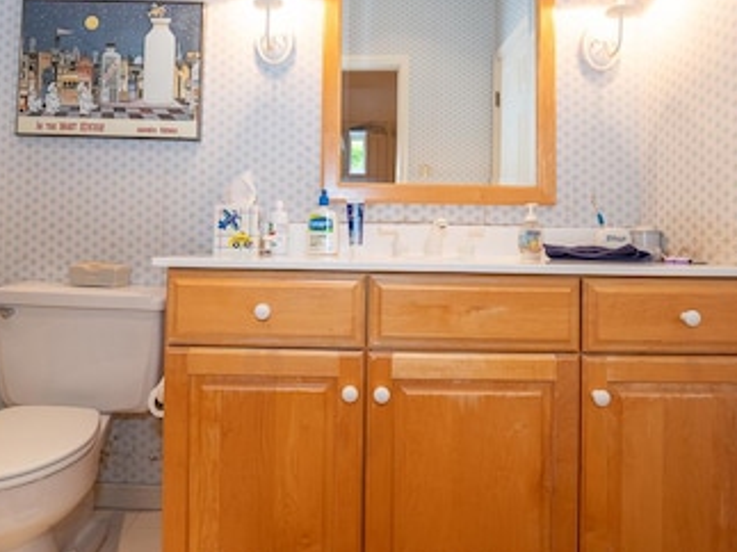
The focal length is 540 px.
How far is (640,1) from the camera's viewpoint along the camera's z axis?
5.96 feet

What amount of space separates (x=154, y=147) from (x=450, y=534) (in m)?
1.45

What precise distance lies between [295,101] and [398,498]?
1238mm

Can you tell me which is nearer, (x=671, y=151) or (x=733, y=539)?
(x=733, y=539)

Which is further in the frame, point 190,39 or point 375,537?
point 190,39

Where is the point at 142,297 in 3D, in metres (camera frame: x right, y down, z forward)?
(-0.65, 0.05, 1.51)

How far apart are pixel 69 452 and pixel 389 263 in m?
0.87

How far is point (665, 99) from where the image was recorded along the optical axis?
1.75 m

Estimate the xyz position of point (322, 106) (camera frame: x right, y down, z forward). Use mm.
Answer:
(-160, -576, 1769)

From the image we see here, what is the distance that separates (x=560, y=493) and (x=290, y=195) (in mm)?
1141

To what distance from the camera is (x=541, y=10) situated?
5.87 ft

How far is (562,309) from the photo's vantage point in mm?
1314

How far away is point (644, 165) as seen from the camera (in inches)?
72.8

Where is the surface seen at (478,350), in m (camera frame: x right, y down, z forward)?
(0.25, 0.16, 1.31)

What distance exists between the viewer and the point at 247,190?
5.47 ft

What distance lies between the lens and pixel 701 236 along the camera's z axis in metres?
1.61

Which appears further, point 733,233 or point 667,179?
point 667,179

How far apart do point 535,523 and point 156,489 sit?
122 centimetres

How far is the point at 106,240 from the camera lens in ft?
5.82

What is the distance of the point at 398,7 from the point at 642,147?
94 centimetres

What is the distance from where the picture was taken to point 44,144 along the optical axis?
174 cm
